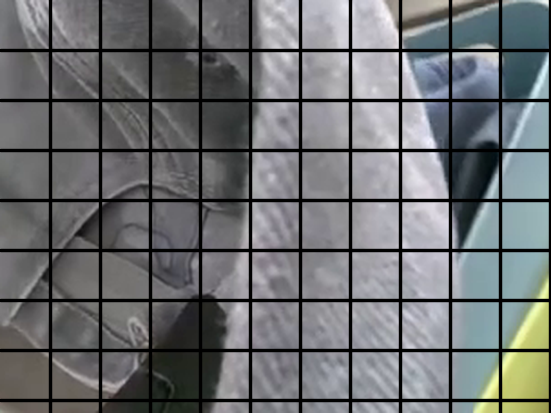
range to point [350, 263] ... 0.067 meters
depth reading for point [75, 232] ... 0.149 meters
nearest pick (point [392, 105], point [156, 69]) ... Point [392, 105]
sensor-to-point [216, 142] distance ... 0.132 meters
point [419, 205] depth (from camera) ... 0.075 meters
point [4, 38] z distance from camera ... 0.136 meters
